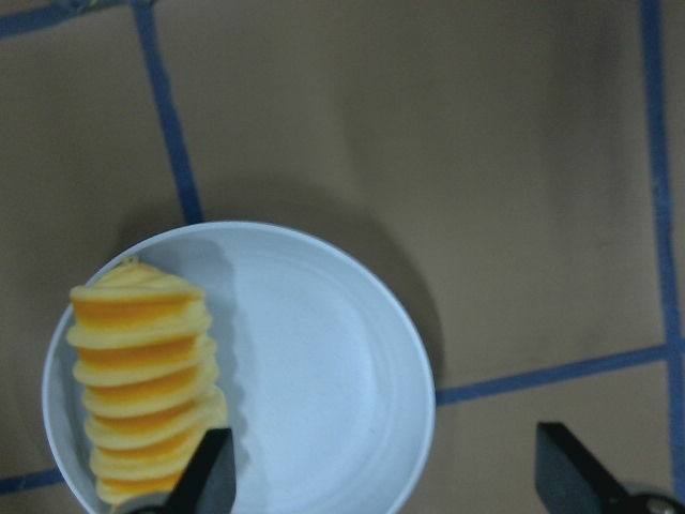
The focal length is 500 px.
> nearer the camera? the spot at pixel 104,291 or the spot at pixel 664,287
the spot at pixel 104,291
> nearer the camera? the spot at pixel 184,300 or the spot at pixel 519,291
the spot at pixel 184,300
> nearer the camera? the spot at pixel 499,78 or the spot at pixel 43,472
the spot at pixel 499,78
